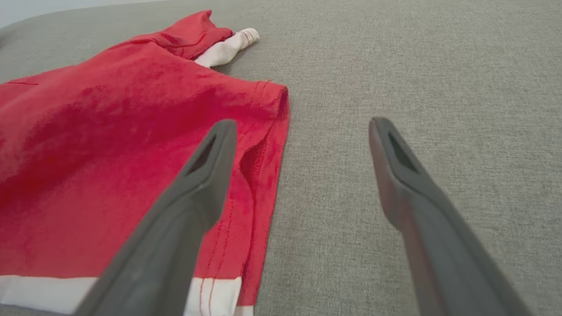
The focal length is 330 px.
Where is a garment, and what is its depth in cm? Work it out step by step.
Location: (30, 168)
Opposite edges: (57, 311), (93, 58)
Apparent size = sqrt((93 - 57)^2 + (311 - 58)^2) = 256 px
Real size ≈ 14.6 cm
Depth = focal length * real size / apparent size = 330 * 14.6 / 256 = 18.8 cm
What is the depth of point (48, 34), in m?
0.434
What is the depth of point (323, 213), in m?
0.177
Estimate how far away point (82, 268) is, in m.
0.175
